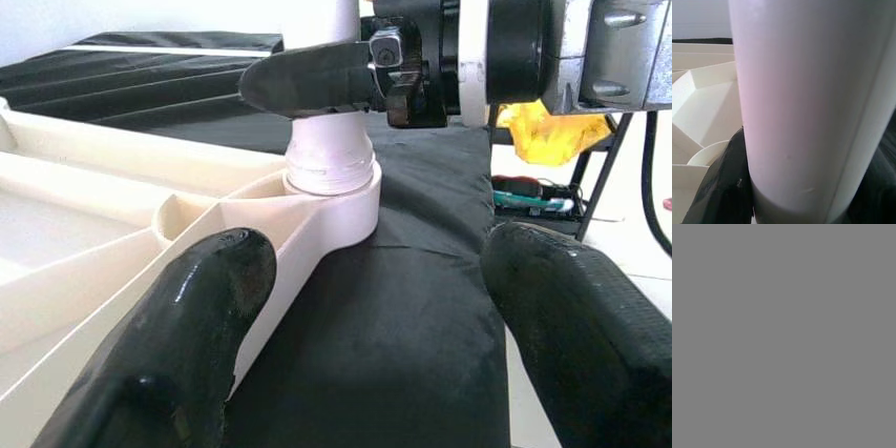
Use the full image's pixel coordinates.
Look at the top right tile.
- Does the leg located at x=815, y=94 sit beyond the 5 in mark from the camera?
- No.
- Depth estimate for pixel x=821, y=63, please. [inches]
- ~1.7 in.
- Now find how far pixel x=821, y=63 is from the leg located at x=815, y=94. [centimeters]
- ~0.8 cm.
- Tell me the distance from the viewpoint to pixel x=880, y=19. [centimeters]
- ~4.0 cm.
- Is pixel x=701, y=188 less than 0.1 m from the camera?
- Yes.
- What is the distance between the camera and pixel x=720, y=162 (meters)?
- ~0.061 m.
